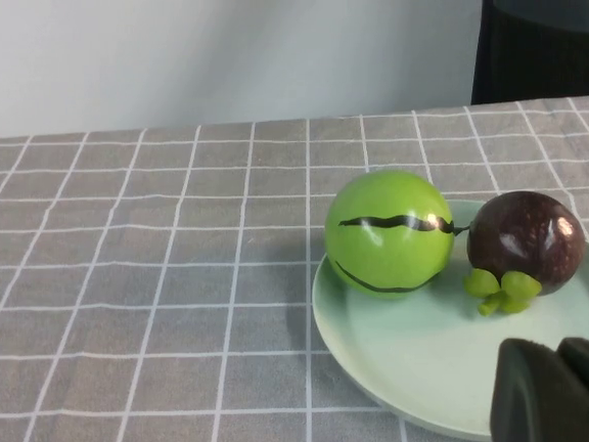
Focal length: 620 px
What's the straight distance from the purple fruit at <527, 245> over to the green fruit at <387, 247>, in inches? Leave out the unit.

3.1

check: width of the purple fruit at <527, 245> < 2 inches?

No

